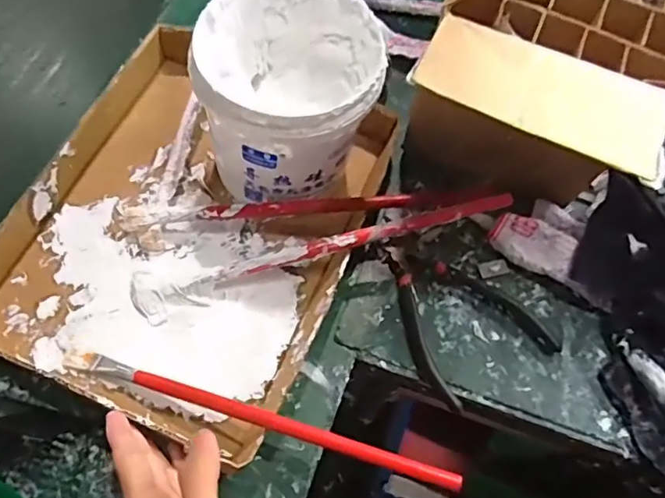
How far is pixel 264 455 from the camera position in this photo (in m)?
0.338

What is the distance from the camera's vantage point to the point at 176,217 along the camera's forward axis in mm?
396

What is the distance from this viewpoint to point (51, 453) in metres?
0.324

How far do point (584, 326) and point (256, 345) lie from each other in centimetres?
23.8

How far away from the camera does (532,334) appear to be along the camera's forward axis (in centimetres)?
39.7

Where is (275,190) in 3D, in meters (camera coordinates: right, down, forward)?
(-0.044, -0.042, 0.400)

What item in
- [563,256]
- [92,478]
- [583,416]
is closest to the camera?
[92,478]

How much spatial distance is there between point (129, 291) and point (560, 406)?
315mm

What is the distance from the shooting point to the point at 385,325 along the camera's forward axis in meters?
0.394

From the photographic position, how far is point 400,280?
407mm

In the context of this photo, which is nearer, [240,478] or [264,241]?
[240,478]

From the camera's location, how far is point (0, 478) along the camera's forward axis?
0.310 m

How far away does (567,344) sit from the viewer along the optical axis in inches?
15.75

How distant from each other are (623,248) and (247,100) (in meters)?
0.282

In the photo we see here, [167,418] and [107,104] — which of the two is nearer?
[167,418]

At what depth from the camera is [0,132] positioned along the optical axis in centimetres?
109.9

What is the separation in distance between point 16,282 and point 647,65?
0.431 metres

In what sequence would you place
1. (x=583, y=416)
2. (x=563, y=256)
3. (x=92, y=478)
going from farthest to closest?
(x=563, y=256)
(x=583, y=416)
(x=92, y=478)

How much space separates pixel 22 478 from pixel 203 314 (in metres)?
0.161

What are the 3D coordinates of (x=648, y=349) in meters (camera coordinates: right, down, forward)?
(0.216, 0.072, 0.395)

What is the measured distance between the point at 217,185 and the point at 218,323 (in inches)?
4.82

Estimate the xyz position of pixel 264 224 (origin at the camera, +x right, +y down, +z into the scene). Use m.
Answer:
(-0.055, -0.018, 0.424)

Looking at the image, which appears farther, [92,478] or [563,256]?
[563,256]
